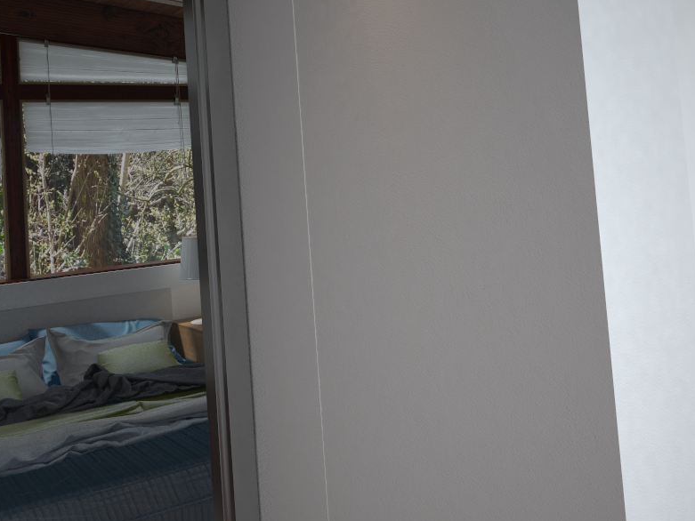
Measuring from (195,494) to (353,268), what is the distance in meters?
2.31

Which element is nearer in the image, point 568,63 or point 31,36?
point 568,63

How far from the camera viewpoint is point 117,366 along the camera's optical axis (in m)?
4.56

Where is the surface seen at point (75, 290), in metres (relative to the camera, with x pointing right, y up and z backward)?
(-1.81, -0.19, -5.20)

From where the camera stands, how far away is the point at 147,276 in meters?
5.47

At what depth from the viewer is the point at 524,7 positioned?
31.8 inches

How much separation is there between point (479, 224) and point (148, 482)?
8.53 feet

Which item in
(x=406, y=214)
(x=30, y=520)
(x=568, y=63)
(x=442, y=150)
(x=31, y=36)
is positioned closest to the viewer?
(x=568, y=63)

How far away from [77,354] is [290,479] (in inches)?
143

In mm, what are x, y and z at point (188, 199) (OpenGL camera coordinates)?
(-1188, 453, -5759)

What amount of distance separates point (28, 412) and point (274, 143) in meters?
3.06

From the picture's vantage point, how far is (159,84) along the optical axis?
219 inches

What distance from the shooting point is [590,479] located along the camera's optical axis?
831mm

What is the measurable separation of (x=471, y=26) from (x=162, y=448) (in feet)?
9.80

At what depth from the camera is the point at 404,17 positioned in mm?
972

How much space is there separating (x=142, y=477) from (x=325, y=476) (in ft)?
6.98

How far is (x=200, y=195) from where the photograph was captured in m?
1.42

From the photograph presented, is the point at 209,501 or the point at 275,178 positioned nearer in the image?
the point at 275,178

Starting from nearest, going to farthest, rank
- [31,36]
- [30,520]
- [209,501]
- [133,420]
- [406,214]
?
[406,214]
[30,520]
[209,501]
[133,420]
[31,36]

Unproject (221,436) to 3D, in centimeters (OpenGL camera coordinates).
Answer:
(-23, -31, -145)

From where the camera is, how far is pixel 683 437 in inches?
33.6

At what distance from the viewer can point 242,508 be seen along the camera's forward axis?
1.44 m

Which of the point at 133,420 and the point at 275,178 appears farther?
the point at 133,420
